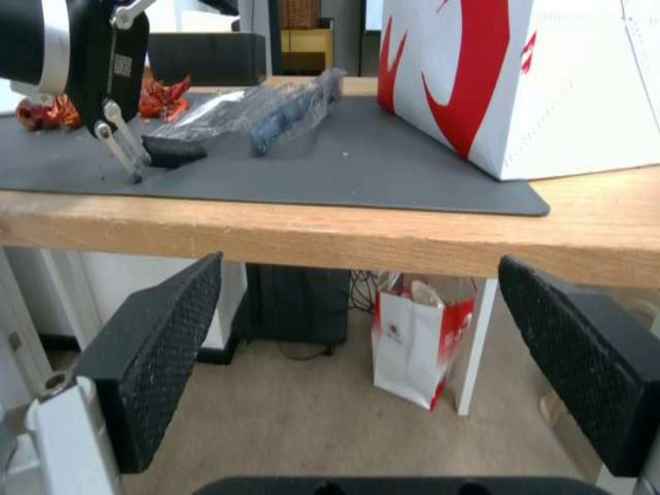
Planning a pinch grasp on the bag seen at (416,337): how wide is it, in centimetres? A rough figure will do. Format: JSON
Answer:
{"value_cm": 27}
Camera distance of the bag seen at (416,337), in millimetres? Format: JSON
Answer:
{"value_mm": 1030}
